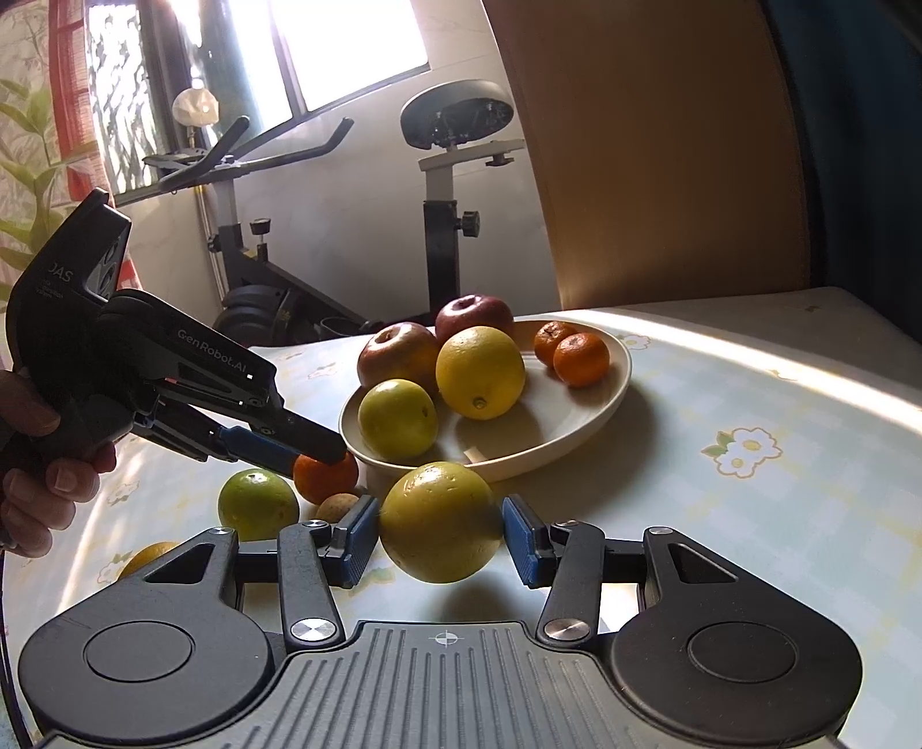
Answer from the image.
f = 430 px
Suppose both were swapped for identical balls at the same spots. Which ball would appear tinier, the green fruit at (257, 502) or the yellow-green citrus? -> The green fruit
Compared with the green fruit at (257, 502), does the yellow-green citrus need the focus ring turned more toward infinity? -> No
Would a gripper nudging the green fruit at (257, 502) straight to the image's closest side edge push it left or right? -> Left
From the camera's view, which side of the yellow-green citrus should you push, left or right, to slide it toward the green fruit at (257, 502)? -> Right
